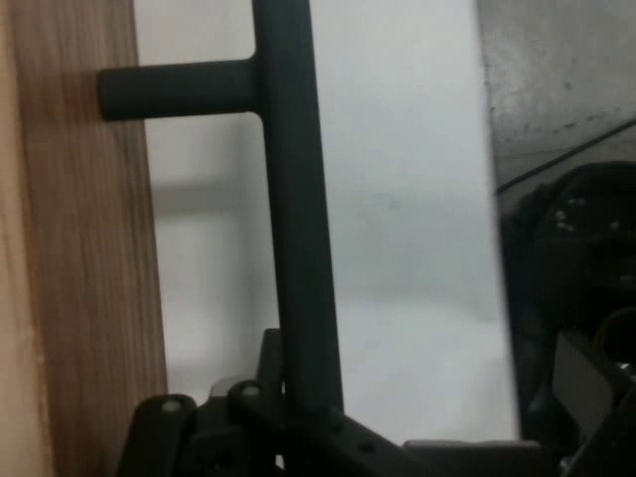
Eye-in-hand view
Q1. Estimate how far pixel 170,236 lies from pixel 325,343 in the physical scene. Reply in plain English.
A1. As the crow flies, pixel 325,343 to pixel 170,236 is 13cm.

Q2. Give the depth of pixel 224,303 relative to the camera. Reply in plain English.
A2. The camera is separated from pixel 224,303 by 24cm.

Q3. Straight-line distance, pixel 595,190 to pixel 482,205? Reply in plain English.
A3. Pixel 595,190 and pixel 482,205 sit about 57cm from each other.

